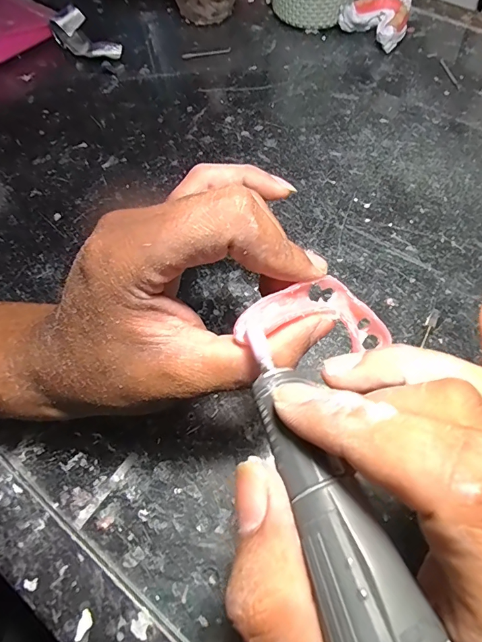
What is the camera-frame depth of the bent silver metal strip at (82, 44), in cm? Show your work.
Opposite edges: (57, 13), (115, 60)
True span parallel to the image plane ≈ 7.4 cm
Span in the image = sqrt((115 - 57)^2 + (60 - 13)^2) = 75 px
Focal length ≈ 410 px
Depth = focal length * true span / span in the image = 410 * 7.4 / 75 = 40.5 cm
